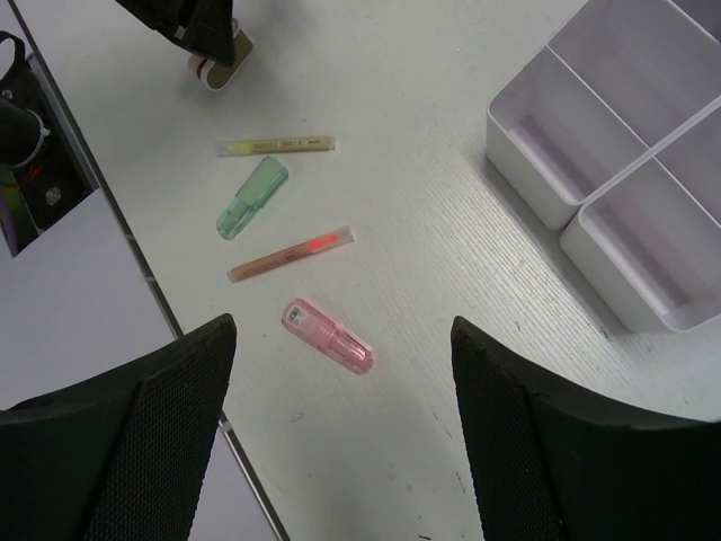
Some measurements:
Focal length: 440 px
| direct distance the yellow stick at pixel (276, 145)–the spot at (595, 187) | 27 centimetres |
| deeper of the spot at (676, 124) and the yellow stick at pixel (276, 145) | the yellow stick at pixel (276, 145) |
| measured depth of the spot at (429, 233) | 37 centimetres |
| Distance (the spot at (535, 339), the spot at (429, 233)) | 12 centimetres |
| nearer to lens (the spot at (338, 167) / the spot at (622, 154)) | the spot at (622, 154) |
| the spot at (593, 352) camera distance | 32 centimetres |
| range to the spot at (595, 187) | 34 centimetres |
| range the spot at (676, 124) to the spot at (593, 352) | 17 centimetres |
